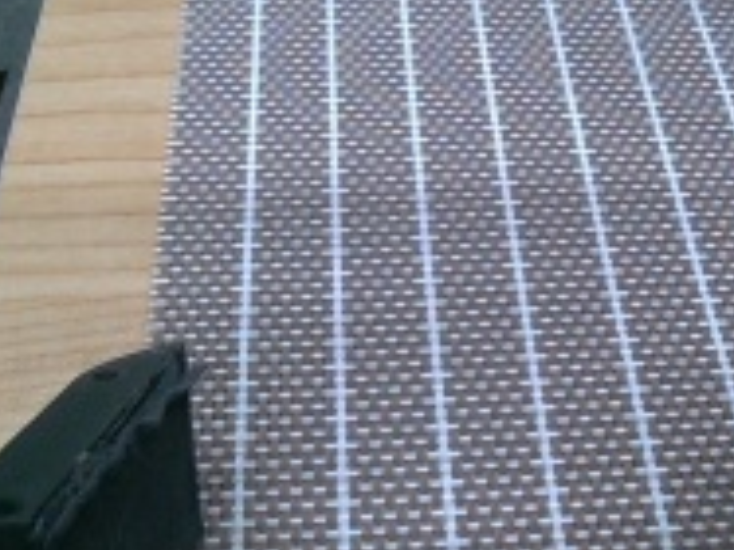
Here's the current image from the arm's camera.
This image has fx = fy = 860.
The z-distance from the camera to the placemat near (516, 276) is 0.119 m.
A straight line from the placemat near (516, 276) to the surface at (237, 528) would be 0.051 m long.
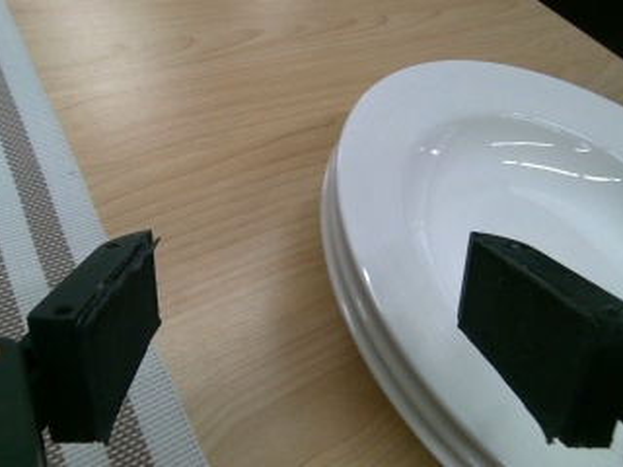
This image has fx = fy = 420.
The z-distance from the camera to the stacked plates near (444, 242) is 0.194 m.
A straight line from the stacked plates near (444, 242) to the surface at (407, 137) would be 0.051 m long.
